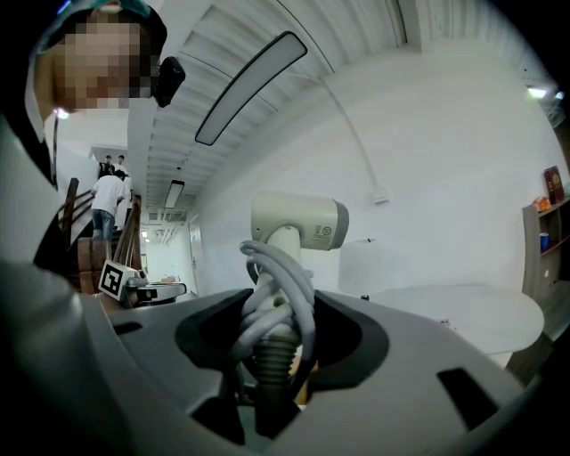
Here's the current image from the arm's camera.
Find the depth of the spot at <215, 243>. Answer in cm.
Approximately 228.4 cm.
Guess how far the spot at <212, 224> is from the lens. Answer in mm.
Approximately 2373 mm.
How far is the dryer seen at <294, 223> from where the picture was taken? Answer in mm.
Approximately 147 mm.
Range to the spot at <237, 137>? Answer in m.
Approximately 1.687 m.
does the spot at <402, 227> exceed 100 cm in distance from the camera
No.
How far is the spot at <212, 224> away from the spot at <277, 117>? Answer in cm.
Approximately 207.4 cm.
